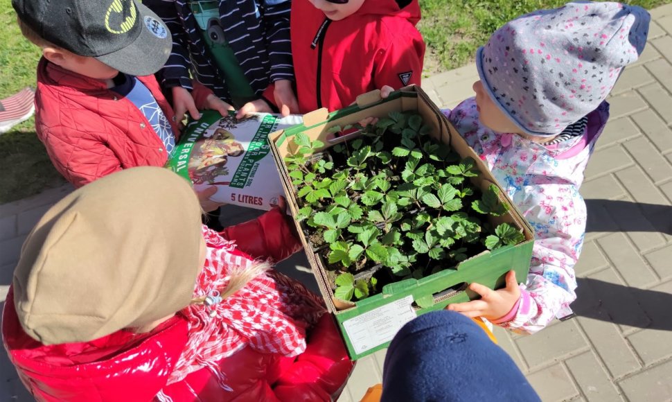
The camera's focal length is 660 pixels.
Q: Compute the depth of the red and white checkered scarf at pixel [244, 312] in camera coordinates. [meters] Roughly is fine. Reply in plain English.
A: 0.99 m, roughly.
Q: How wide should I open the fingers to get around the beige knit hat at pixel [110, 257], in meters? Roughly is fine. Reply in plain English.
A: That'd be about 0.18 m.
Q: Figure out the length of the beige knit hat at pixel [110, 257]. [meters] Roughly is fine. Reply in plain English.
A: close to 0.25 m
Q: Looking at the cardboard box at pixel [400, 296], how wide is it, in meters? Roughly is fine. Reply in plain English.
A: 0.30 m or so.
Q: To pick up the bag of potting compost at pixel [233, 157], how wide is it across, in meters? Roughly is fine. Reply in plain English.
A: Just about 0.19 m.
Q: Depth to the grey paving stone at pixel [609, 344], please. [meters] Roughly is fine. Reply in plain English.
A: Estimated at 1.42 m.
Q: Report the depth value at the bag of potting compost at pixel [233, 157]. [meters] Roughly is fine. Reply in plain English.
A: Roughly 1.25 m from the viewpoint.
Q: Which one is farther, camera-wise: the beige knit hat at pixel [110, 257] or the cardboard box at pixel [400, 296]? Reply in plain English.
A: The cardboard box, by depth.
